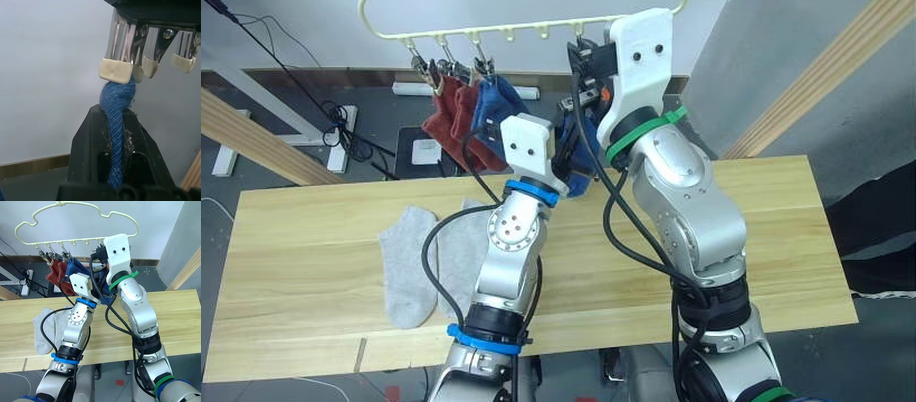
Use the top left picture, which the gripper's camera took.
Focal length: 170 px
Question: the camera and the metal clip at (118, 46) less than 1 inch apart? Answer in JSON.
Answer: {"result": false}

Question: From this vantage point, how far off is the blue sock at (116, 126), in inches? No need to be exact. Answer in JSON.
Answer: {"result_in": 3}

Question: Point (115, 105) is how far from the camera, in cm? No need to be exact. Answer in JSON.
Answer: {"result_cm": 8}

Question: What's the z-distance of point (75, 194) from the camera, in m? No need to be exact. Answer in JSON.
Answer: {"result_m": 0.05}

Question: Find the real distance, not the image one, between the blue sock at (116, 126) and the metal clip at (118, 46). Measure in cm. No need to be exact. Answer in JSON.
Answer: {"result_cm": 4}

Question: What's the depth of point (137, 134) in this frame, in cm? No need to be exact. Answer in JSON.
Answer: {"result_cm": 7}

